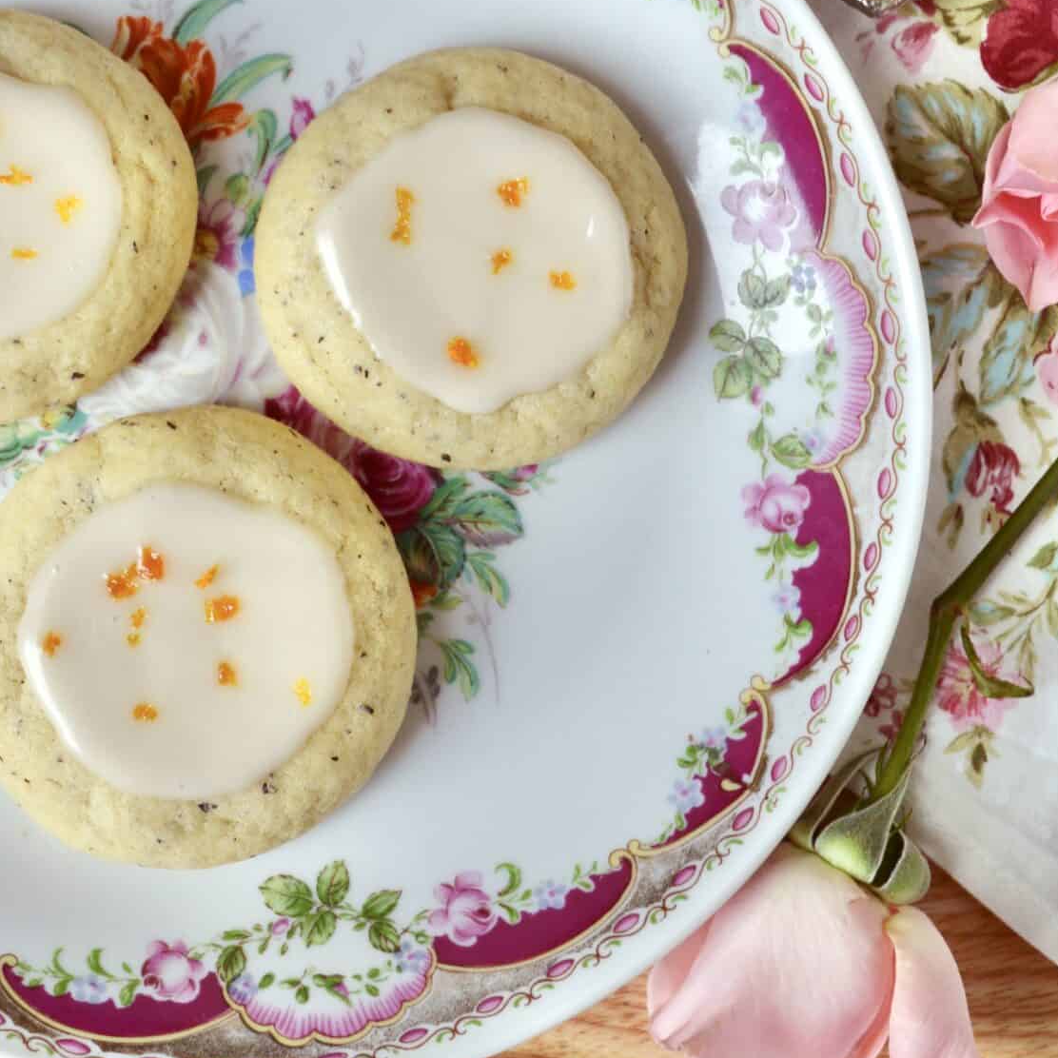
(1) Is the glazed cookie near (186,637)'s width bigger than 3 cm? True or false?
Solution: True.
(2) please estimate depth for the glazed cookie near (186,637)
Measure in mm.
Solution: Around 378 mm.
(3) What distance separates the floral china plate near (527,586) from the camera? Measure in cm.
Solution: It's roughly 39.2 cm from the lens.
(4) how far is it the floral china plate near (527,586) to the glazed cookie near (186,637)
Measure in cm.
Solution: I'd say 5.3 cm.
